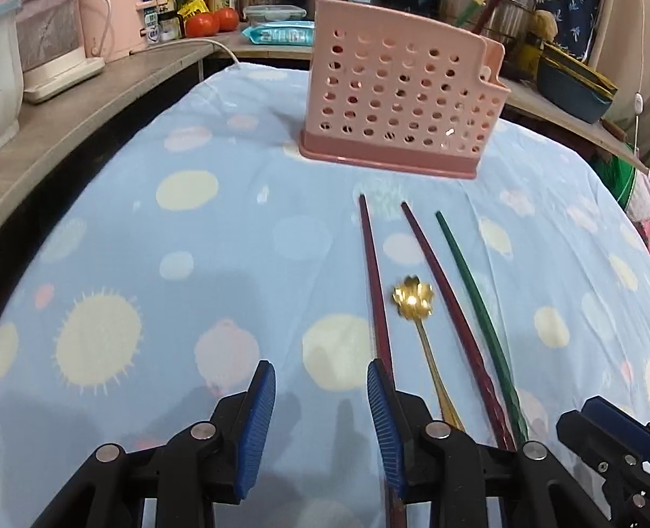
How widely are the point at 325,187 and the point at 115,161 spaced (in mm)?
215

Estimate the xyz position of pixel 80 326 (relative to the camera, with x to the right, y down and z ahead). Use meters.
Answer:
(-0.152, 0.037, 0.160)

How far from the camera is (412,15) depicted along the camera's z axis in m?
0.192

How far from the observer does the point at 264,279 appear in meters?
0.201

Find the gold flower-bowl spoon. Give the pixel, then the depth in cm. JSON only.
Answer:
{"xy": [412, 299], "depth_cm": 19.3}

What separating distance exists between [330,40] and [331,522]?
308mm

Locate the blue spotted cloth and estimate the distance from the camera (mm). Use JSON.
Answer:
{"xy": [104, 256], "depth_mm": 197}

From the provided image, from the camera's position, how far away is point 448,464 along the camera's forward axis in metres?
0.062

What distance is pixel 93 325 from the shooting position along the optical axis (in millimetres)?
163

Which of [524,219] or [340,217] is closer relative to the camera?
[340,217]

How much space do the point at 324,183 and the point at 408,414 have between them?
216 millimetres

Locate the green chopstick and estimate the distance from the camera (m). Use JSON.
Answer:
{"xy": [474, 299], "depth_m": 0.207}

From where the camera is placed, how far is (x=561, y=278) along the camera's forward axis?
0.762 feet

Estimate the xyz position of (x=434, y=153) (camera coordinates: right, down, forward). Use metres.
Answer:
(0.104, -0.107, 0.291)

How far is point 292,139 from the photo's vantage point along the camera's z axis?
31.1 cm

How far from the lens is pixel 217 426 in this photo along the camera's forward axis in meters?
0.075

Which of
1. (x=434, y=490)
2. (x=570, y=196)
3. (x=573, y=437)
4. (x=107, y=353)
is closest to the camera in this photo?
(x=434, y=490)

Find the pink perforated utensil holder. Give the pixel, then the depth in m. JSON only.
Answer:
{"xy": [399, 95], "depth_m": 0.249}

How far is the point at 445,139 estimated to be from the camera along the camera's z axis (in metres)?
0.281

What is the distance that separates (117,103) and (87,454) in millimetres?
358

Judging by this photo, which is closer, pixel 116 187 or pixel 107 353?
pixel 107 353
